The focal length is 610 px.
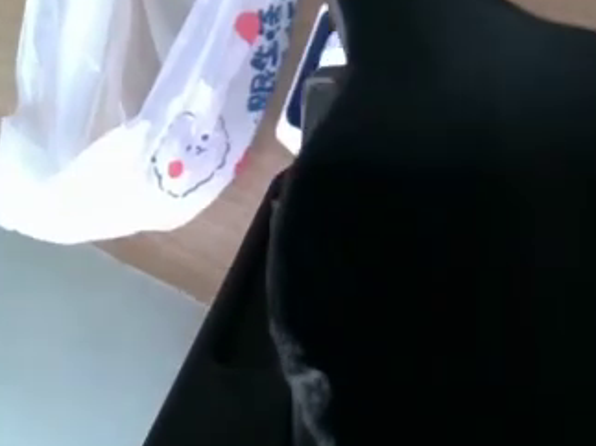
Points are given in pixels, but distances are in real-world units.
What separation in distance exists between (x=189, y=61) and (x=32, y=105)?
5.92 inches

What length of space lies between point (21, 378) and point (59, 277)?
0.754ft

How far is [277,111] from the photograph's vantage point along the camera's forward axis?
0.484m

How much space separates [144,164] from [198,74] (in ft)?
0.237

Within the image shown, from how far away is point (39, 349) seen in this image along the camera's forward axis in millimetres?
1367

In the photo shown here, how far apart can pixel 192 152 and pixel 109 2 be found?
167mm

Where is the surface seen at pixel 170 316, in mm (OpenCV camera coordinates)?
(-255, 189, 1262)

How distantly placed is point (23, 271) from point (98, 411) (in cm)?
38.6

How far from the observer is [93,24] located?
0.504 m

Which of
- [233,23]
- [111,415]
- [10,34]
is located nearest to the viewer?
[233,23]

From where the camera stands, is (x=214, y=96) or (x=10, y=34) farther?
(x=10, y=34)

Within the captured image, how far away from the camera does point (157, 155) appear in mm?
427

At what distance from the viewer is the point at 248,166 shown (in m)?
0.484

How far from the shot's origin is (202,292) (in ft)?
1.542

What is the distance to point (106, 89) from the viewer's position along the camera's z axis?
51.3 cm

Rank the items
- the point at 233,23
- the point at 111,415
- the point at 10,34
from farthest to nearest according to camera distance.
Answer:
the point at 111,415
the point at 10,34
the point at 233,23

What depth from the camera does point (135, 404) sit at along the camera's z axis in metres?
1.243

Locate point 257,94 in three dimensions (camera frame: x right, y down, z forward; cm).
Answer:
(-3.1, -10.2, 48.3)

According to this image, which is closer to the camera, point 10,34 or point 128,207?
point 128,207

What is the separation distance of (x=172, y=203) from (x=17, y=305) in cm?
111.1

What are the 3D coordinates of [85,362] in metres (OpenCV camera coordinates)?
(-0.440, 0.291, 1.314)

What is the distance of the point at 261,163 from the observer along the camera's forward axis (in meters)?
0.477
